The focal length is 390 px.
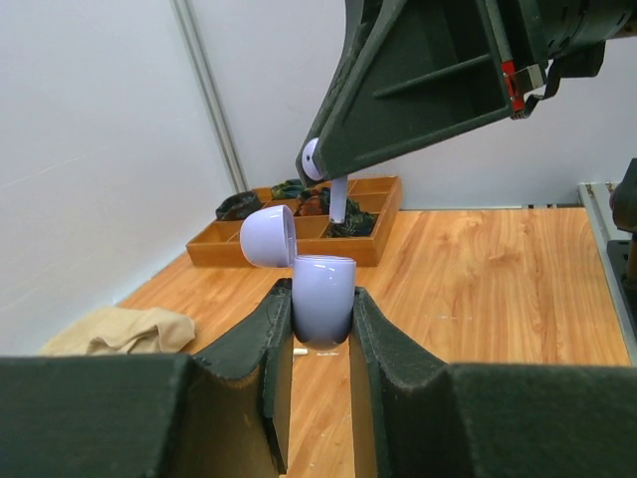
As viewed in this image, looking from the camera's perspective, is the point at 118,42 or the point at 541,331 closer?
the point at 541,331

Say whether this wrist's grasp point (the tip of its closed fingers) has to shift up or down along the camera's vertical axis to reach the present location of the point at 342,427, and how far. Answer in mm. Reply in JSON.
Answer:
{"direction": "down", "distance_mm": 155}

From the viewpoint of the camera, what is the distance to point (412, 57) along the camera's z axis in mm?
151

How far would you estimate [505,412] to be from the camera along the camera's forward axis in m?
0.031

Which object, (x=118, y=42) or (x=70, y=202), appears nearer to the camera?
(x=70, y=202)

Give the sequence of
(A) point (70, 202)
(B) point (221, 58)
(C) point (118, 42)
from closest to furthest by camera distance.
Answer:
1. (A) point (70, 202)
2. (C) point (118, 42)
3. (B) point (221, 58)

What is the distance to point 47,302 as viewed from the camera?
0.588 meters

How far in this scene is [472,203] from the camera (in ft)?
2.562

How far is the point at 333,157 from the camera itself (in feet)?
0.459

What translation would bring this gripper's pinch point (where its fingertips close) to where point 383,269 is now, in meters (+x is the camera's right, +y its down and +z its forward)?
(0.089, 0.022, 0.435)

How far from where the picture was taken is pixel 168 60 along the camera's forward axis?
0.785m

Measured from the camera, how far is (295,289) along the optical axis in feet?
0.394

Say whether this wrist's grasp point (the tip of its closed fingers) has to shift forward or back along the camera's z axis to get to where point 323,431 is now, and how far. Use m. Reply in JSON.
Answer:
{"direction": "forward", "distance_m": 0.215}

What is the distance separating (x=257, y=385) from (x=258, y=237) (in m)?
0.060

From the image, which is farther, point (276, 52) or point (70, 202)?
point (276, 52)

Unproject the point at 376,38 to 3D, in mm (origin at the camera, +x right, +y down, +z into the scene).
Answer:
(19, -75, 143)

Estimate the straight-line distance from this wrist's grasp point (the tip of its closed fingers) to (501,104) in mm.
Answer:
100

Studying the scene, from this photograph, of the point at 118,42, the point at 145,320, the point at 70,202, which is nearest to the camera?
the point at 145,320

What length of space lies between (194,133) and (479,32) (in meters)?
0.803

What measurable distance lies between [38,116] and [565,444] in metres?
0.732

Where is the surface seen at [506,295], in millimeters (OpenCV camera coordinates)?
(223, 65, 475)

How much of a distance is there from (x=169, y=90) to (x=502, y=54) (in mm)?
780

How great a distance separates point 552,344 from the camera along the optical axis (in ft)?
1.296

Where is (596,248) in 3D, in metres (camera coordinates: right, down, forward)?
(0.366, 0.008, 0.516)

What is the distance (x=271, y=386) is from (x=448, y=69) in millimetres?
132

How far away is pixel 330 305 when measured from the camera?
11.6 centimetres
